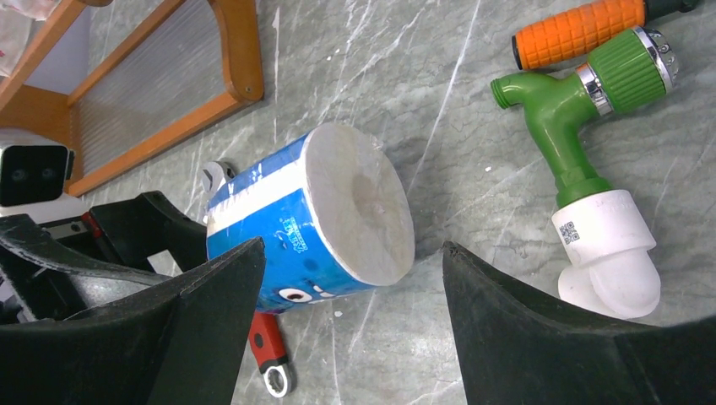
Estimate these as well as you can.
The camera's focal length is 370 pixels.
> Relative to the green nozzle at pixel <625, 76>, where is the orange handle at pixel <565, 35> along the camera's left/right, up/down and forward/back axes?
a: left 2 cm, down 3 cm, forward 3 cm
b: left 2 cm, up 3 cm, forward 3 cm
b
> From what you can see on screen, is the orange handle up or down from the roll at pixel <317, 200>?
a: down
b: up
b
> Is the roll to the right of the gripper?
a: Yes
b: No
b
> Is a 6 cm forward movement of the gripper going to undershoot the roll with the fingertips?
a: Yes
b: No
b
